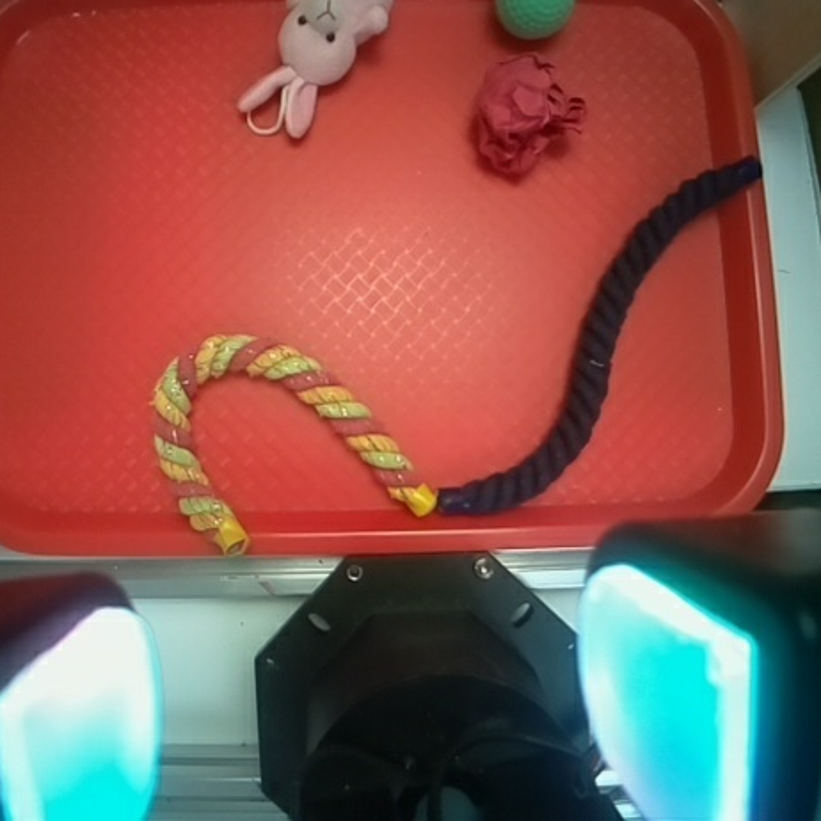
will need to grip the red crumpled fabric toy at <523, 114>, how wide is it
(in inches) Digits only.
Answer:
1.7
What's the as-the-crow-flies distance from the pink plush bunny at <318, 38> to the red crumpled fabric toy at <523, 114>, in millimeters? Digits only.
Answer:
100
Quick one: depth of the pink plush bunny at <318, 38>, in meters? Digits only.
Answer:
0.261
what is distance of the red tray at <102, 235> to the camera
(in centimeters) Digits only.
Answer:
27.9
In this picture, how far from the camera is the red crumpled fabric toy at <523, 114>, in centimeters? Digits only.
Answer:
24.6
